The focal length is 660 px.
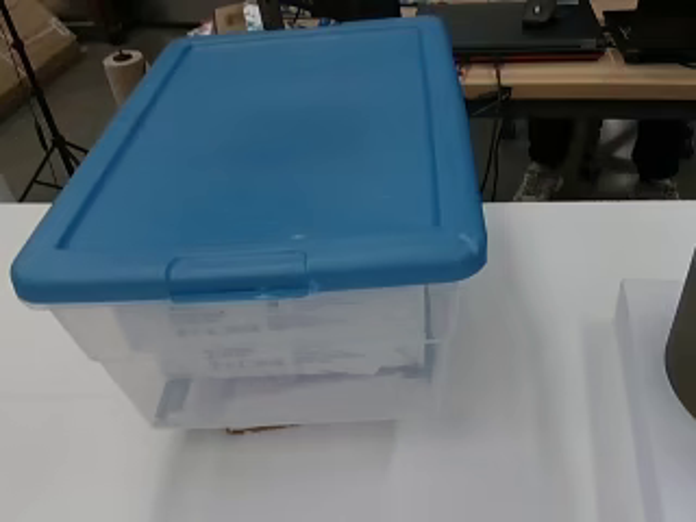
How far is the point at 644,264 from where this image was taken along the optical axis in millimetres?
687

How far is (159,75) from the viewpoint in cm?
63.2

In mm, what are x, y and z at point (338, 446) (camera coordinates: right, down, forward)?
(-11, 154, 547)

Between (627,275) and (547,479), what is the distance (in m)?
0.262

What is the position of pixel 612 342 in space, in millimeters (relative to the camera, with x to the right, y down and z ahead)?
(239, 75, 609)

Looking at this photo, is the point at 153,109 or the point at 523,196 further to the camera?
the point at 523,196

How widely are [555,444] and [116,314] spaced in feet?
1.151

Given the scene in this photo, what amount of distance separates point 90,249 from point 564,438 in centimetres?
38.8

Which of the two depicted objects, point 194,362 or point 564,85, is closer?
point 194,362

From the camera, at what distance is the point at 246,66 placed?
64.3 cm

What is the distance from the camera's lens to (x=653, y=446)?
46.7cm

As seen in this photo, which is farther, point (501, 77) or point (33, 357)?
point (501, 77)

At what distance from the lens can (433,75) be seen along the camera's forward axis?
1.863 ft

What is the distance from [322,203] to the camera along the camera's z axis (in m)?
0.468

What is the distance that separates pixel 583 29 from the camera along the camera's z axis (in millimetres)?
1266

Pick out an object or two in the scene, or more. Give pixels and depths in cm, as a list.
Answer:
- box [272, 349]: 46.0 cm

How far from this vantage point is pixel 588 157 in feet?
7.550

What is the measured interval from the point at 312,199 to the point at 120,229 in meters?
0.132
